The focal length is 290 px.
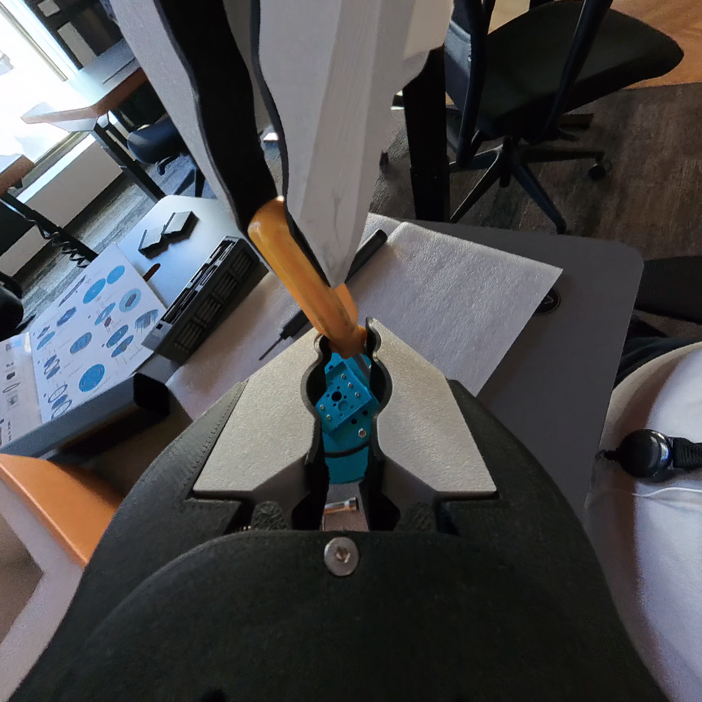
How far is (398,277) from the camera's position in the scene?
30.4 cm

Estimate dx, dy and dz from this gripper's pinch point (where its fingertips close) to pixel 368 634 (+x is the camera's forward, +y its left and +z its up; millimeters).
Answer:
(-111, -3, -55)

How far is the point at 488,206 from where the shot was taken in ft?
4.108

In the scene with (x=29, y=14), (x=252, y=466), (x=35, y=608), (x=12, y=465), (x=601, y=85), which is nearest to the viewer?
(x=252, y=466)

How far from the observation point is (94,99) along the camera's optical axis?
0.973m

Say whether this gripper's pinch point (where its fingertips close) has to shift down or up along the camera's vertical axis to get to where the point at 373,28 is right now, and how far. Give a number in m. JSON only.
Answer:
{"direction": "up", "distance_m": 0.034}

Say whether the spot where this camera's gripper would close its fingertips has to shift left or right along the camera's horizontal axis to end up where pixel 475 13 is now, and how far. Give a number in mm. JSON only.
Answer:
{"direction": "right", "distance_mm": 259}

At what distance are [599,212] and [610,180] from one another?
0.580 feet

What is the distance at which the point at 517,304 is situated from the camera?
0.250m

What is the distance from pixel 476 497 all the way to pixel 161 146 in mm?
2123

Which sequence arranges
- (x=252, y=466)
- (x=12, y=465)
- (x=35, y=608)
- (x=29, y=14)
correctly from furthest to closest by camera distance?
(x=29, y=14), (x=12, y=465), (x=35, y=608), (x=252, y=466)

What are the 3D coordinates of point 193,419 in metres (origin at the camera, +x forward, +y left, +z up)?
(0.301, 0.161, -0.070)

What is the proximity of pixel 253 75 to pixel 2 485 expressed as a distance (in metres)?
0.349

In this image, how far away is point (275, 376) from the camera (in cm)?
9.8

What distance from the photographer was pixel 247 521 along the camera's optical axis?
0.207 feet

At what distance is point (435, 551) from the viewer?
0.166 ft

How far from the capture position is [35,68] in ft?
7.393

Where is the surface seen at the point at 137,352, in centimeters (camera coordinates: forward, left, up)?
(38.2, 27.7, -0.2)

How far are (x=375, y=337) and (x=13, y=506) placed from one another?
311 millimetres

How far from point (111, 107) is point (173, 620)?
1477mm

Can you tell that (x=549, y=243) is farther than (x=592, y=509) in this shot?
Yes

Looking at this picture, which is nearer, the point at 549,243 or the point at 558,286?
the point at 558,286

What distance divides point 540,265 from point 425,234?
4.59 inches

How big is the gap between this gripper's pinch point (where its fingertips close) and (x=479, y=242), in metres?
0.217

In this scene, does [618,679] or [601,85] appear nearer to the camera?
[618,679]

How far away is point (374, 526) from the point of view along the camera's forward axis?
19.8 cm

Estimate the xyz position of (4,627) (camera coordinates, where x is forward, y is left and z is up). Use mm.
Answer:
(207, 244, -194)
